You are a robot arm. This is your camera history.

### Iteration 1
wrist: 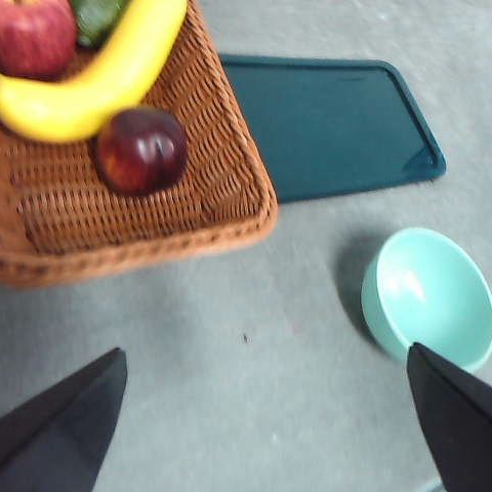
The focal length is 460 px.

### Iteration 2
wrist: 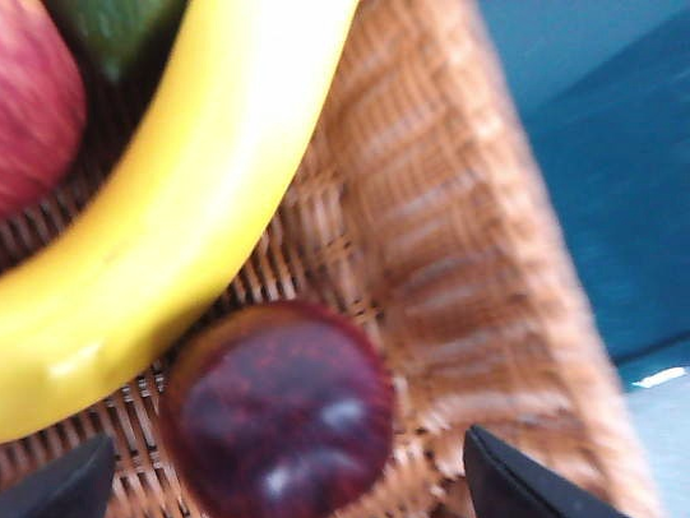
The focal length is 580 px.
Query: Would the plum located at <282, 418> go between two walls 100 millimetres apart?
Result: yes
